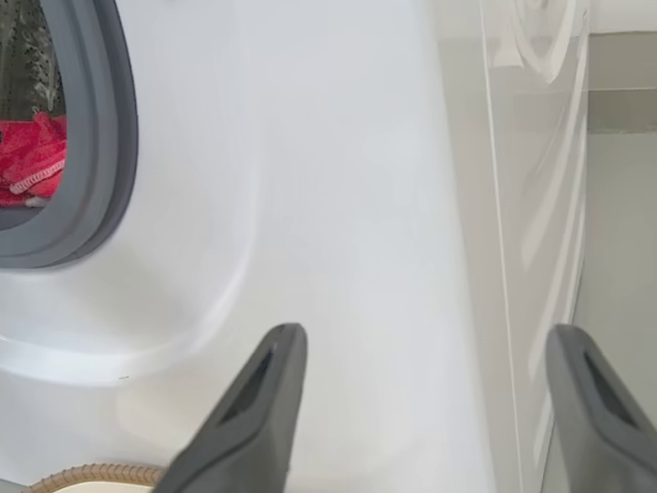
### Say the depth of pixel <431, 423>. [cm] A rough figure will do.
27 centimeters

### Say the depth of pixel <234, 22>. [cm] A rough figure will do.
18 centimeters

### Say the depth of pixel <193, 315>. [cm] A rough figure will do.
32 centimeters

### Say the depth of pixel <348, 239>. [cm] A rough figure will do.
22 centimeters

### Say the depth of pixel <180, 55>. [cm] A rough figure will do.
22 centimeters

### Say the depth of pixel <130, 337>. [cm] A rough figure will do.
36 centimeters

